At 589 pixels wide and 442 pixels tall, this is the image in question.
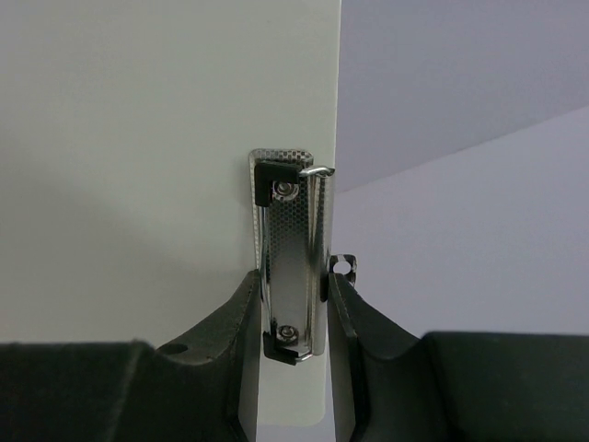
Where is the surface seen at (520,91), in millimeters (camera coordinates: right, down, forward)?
(286, -171, 463)

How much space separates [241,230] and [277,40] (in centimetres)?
7.5

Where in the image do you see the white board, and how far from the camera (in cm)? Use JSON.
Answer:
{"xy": [139, 166], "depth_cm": 14.6}

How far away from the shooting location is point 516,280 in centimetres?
46.3

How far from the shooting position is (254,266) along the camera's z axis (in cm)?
16.1

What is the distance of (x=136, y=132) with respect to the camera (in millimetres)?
139

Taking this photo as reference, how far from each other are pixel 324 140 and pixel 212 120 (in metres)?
0.043

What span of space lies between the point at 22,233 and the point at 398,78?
1.429 ft

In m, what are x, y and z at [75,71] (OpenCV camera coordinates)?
(-0.081, -0.055, 0.129)

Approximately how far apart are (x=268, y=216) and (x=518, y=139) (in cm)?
49.6

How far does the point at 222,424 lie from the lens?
67mm

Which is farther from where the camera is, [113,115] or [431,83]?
[431,83]

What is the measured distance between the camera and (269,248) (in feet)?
0.466

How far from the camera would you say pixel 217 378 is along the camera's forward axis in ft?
0.204

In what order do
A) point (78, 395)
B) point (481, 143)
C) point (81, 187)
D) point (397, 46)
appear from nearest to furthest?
point (78, 395)
point (81, 187)
point (397, 46)
point (481, 143)

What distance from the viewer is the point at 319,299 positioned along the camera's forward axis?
148mm

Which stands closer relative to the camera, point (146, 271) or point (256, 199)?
point (256, 199)

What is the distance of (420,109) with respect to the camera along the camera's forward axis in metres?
0.485
